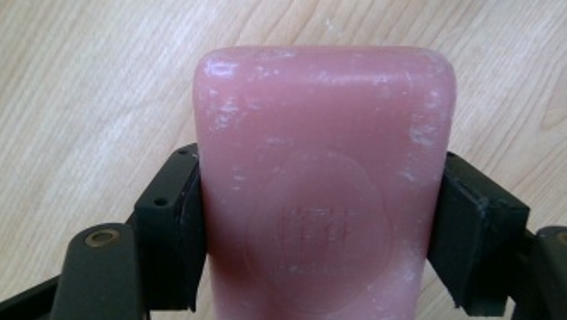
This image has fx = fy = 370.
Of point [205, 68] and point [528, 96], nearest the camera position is point [205, 68].
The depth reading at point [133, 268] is 6.0 cm.
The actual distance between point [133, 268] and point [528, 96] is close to 16.4 cm.
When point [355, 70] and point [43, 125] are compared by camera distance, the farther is point [43, 125].
